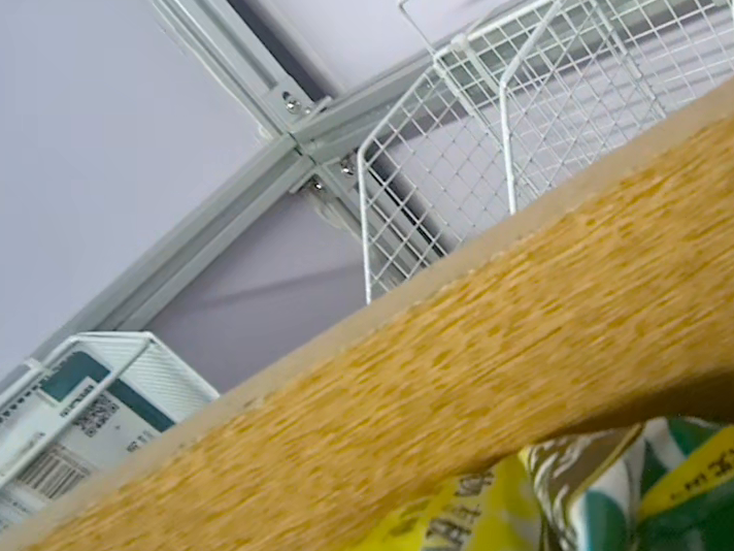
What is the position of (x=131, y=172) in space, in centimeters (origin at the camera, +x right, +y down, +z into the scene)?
(-15.6, -7.0, 58.4)

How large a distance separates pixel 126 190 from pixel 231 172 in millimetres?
74

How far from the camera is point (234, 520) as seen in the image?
0.170 meters

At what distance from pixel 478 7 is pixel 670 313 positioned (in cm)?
35.5

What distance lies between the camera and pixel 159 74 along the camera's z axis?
0.595 meters

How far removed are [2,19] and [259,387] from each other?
47.9 centimetres

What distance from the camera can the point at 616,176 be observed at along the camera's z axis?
11.3cm

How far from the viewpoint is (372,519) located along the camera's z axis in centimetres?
16.2

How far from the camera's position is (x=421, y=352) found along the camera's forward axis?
0.452 feet

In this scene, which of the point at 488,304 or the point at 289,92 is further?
the point at 289,92

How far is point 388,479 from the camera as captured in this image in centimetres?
15.5

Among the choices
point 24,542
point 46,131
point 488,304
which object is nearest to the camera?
point 488,304

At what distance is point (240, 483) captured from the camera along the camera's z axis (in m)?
0.164

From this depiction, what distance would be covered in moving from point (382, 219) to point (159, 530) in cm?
47.0

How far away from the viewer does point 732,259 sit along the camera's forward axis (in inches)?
4.40

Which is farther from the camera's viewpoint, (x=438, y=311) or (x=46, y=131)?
(x=46, y=131)

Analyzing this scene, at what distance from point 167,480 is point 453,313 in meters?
0.074

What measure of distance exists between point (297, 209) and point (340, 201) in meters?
0.035

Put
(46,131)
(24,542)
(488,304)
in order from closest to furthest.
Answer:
(488,304)
(24,542)
(46,131)

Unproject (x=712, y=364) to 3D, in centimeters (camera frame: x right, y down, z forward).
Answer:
(6.6, 1.6, 12.2)

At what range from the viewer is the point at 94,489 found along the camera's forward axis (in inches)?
7.29

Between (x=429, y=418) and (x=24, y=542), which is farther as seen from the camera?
(x=24, y=542)

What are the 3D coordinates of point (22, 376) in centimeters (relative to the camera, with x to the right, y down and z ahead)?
(-19.8, 5.7, 52.4)
